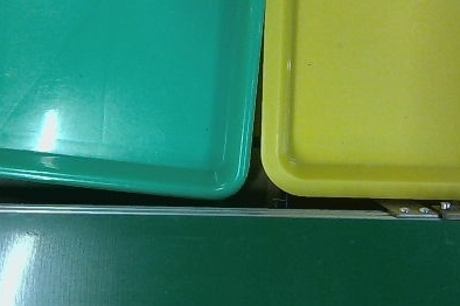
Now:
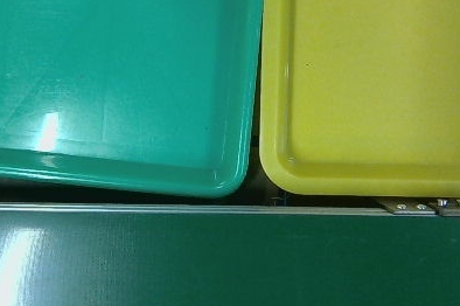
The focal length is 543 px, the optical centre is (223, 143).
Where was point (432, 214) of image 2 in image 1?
[435, 217]
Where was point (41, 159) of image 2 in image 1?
[40, 159]
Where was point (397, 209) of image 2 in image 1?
[400, 212]
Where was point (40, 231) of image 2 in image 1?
[40, 233]
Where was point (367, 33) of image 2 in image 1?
[370, 33]
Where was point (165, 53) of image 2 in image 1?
[165, 52]
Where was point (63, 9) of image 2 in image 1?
[62, 8]
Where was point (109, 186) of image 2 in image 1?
[109, 187]
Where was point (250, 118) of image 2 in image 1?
[251, 119]
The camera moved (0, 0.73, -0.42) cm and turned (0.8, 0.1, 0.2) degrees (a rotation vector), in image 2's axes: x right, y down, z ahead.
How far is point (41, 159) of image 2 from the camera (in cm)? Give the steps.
In image 1: (40, 159)
Lens distortion: small
Without the rotation = (40, 159) rotated by (-0.8, -0.1, -0.2) degrees = (39, 167)
Disparity in y = 167 - 159 = 8 px, too small to triangulate
Estimated depth ≈ 46.6 cm
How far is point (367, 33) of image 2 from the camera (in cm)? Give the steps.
In image 1: (370, 33)
Lens distortion: small
Without the rotation = (370, 33) rotated by (-0.8, -0.1, -0.2) degrees = (368, 40)
Disparity in y = 40 - 33 = 7 px, too small to triangulate
Estimated depth ≈ 46.2 cm
